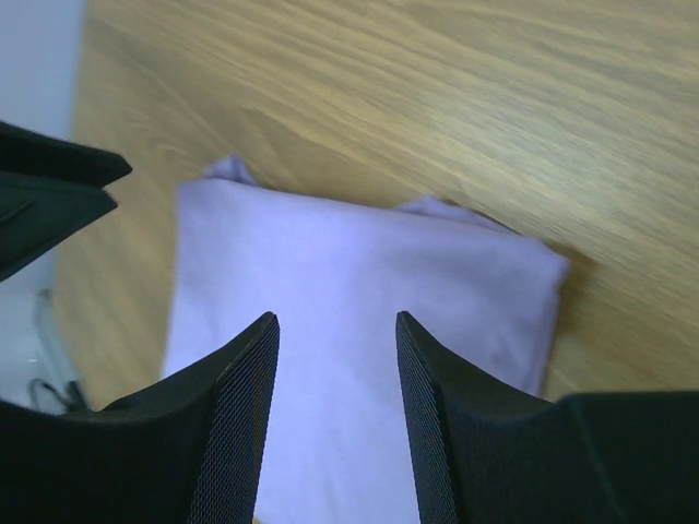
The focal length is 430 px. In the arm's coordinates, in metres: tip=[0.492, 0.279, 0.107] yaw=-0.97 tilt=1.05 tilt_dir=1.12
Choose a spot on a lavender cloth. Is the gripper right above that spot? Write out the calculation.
Lavender cloth: at (335, 266)
Where the gripper would land: (425, 305)
Gap right in the image ~ -0.054 m
Gap up in the image ~ 0.017 m
Image right, in the arm's axes = (cos(yaw), sin(yaw)) = (cos(-0.97), sin(-0.97)) = (0.565, -0.825)
Image up, in the arm's axes = (-sin(yaw), cos(yaw)) = (0.825, 0.565)
Move = gap right * image right + gap up * image up = -0.054 * (0.565, -0.825) + 0.017 * (0.825, 0.565) = (-0.016, 0.054) m
New position = tip + move = (0.492, 0.279) + (-0.016, 0.054) = (0.476, 0.333) m
Length of the move = sqrt((-0.016)**2 + 0.054**2) = 0.056 m
Lined up (within 0.02 m)? 0.056 >= 0.02, so no
